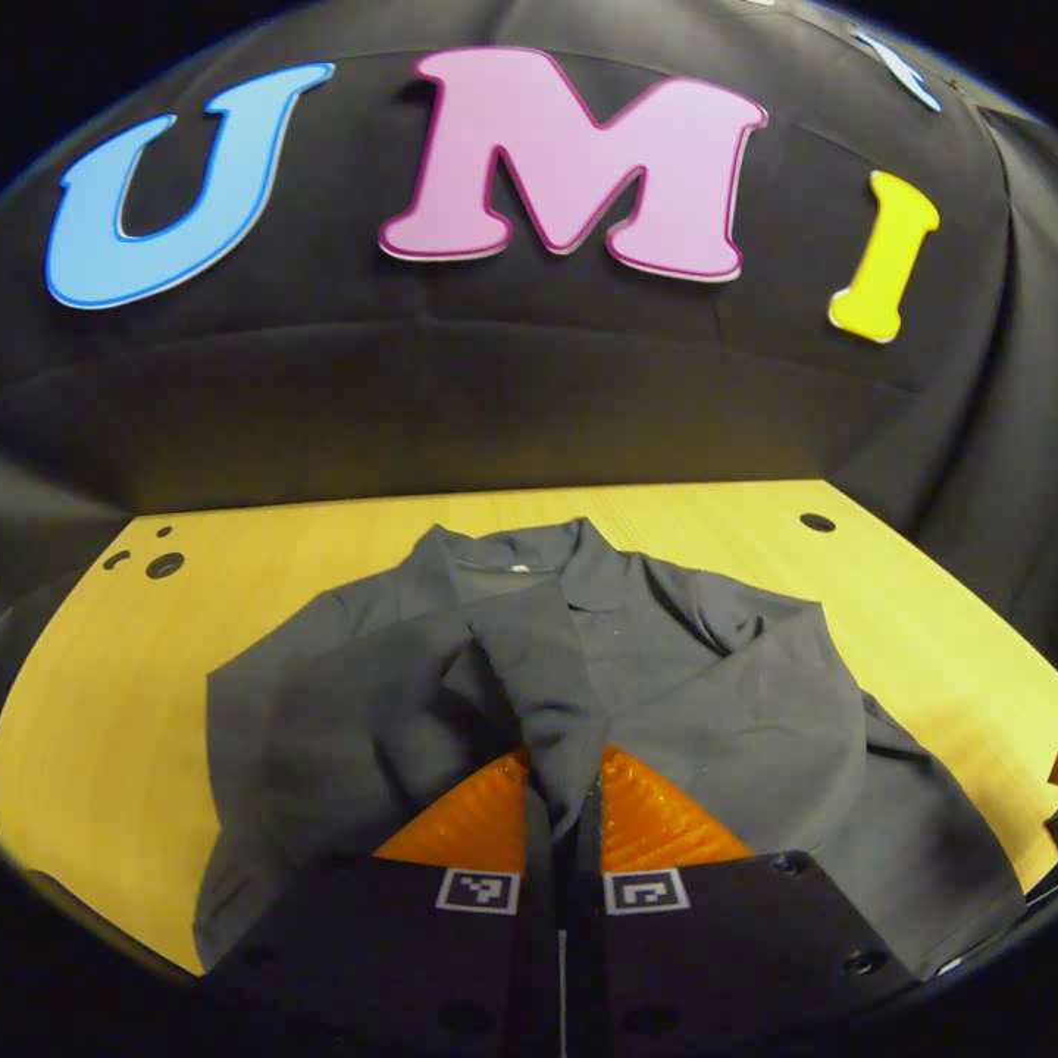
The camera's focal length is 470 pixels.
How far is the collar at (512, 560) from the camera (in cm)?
47.2
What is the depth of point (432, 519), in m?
0.54
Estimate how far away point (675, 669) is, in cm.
33.2
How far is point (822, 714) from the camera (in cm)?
28.8
